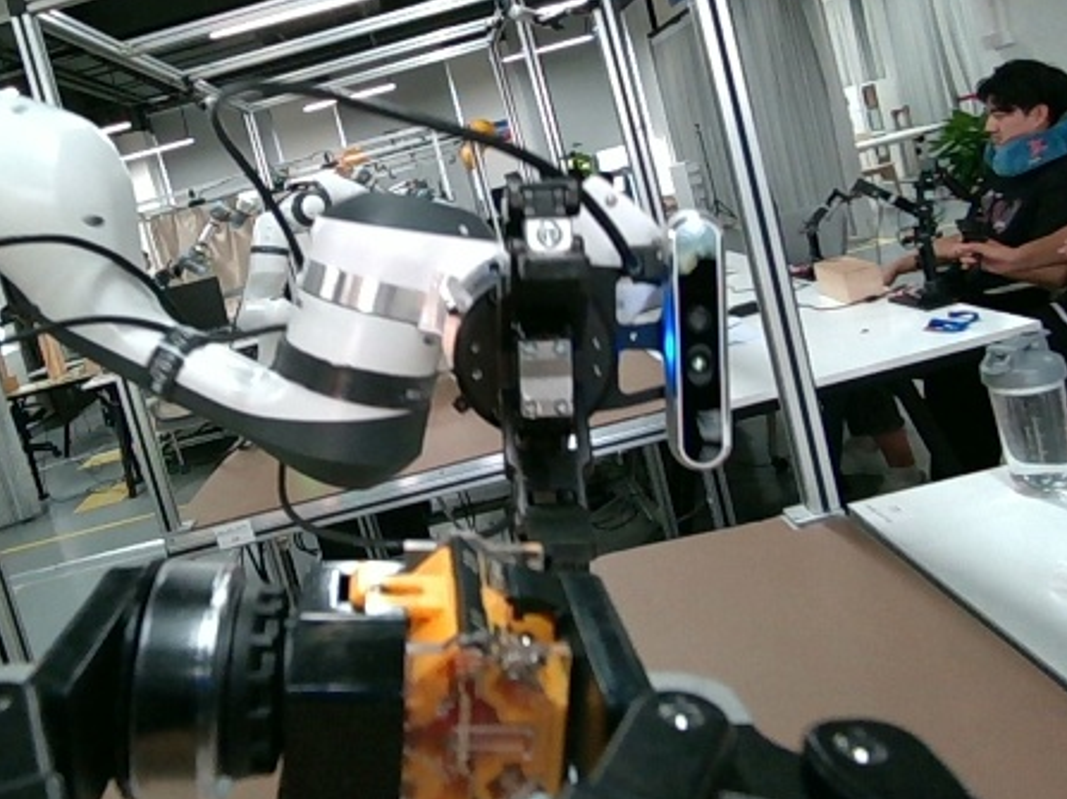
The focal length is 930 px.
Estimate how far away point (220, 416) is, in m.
0.547
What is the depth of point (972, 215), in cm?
284.5
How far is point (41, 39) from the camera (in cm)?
200.3
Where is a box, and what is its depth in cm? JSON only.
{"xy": [850, 280], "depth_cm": 255.1}
